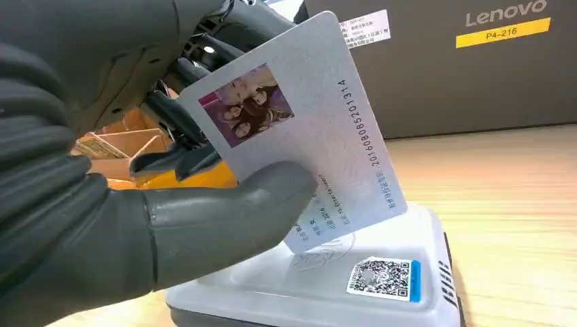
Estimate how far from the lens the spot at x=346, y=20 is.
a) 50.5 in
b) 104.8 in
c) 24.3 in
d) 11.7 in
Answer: d) 11.7 in
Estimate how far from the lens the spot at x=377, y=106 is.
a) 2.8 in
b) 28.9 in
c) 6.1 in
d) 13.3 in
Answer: d) 13.3 in
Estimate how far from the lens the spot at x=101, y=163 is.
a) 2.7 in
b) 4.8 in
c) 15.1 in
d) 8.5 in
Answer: d) 8.5 in
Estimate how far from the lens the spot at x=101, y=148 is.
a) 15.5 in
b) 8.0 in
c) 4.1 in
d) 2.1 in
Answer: b) 8.0 in
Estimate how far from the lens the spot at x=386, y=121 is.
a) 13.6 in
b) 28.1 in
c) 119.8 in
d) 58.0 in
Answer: a) 13.6 in
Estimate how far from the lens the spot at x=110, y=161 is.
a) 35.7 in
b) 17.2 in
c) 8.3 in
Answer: c) 8.3 in
